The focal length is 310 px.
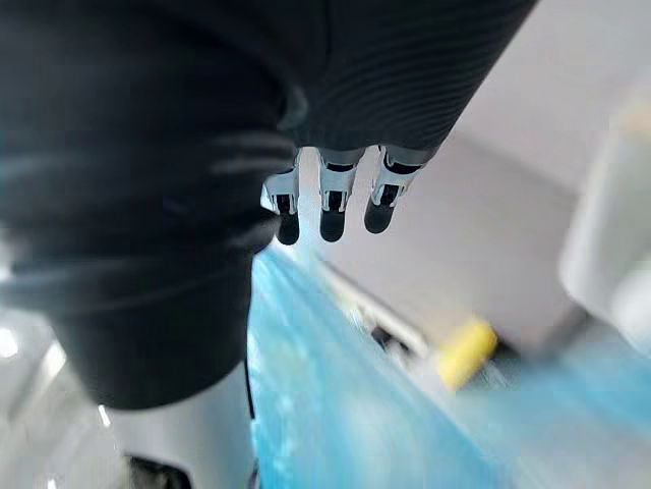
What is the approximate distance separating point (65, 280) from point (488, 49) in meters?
0.08

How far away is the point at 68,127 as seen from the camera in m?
0.04

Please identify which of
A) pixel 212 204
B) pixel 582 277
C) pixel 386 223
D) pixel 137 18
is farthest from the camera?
pixel 582 277

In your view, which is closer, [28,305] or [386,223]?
[28,305]

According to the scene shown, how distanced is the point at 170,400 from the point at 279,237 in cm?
9.9

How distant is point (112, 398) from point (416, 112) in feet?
0.28

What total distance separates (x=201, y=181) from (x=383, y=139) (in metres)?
0.05

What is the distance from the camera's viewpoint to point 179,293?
0.185 ft

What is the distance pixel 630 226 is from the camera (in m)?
0.78

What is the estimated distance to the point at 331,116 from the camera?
0.215 ft

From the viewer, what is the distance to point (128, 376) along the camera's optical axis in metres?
0.06

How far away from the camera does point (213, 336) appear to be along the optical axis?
64 mm

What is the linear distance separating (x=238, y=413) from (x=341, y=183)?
0.307ft

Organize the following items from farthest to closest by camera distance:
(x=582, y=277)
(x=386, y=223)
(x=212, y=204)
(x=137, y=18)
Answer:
(x=582, y=277) > (x=386, y=223) > (x=212, y=204) > (x=137, y=18)

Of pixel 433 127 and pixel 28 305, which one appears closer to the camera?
pixel 28 305

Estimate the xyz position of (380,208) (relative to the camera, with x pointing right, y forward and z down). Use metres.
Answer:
(0.032, 0.151, -0.024)

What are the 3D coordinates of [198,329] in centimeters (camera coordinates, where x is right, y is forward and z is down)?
(-2.3, 6.1, 1.4)

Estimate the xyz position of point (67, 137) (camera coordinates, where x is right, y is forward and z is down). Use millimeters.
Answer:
(-33, 41, -16)

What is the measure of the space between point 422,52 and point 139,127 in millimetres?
45

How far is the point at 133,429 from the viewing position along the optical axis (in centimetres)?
6.2

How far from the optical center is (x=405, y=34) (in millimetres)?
47

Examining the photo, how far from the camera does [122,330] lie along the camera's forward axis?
0.06m
